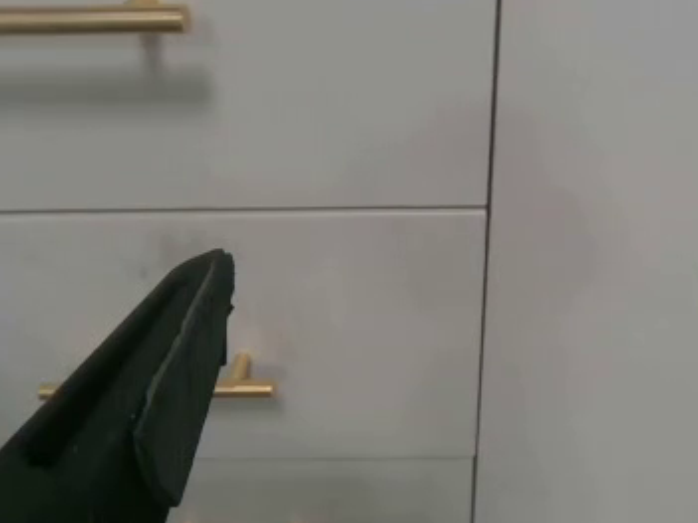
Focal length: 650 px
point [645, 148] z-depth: 31.8 centimeters.
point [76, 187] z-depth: 35.7 centimeters.
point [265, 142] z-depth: 33.4 centimeters.
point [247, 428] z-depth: 48.3 centimeters.
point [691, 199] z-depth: 33.6 centimeters.
